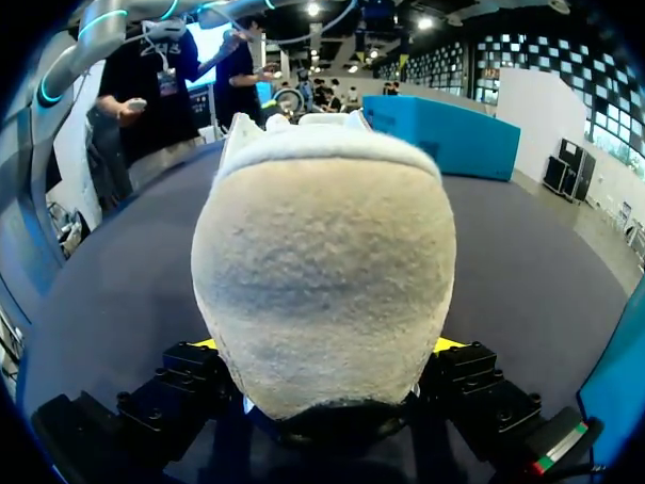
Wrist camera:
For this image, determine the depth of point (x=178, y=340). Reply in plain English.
Relative to the camera, point (x=178, y=340) sits at a depth of 122 millimeters.

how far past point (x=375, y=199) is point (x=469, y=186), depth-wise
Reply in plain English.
The depth gap between point (x=375, y=199) and the farther point (x=469, y=186) is 289 millimeters.

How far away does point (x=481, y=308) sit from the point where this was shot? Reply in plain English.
The photo places point (x=481, y=308) at a depth of 135 millimeters.

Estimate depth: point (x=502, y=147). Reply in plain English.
Measured from the camera, point (x=502, y=147) is 339 millimeters away.

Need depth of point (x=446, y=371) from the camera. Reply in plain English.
The scene depth at point (x=446, y=371) is 59 millimeters.

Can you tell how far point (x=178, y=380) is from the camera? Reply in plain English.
The camera's distance to point (x=178, y=380) comes out to 54 millimeters.

